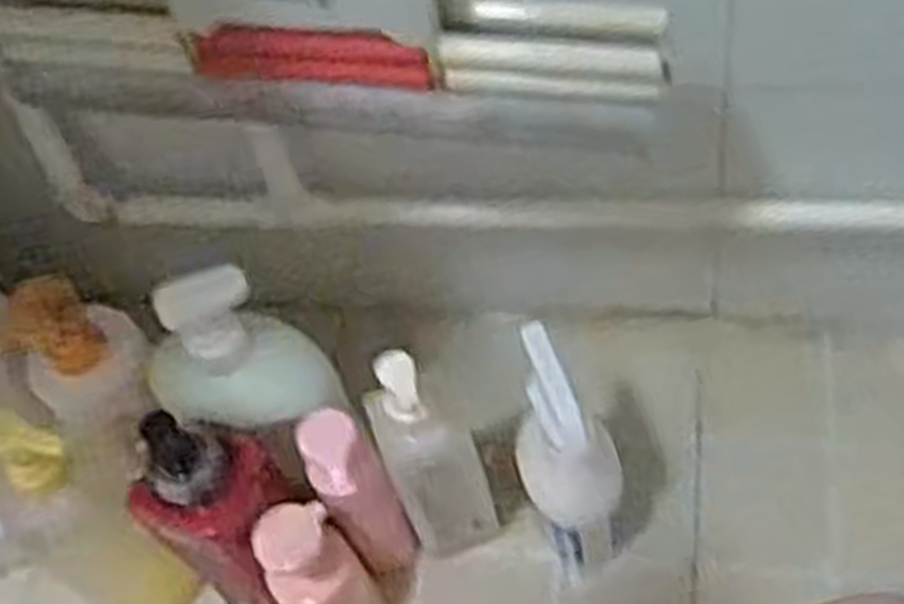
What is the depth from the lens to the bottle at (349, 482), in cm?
82.8
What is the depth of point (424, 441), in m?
0.795
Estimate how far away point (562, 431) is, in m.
0.804
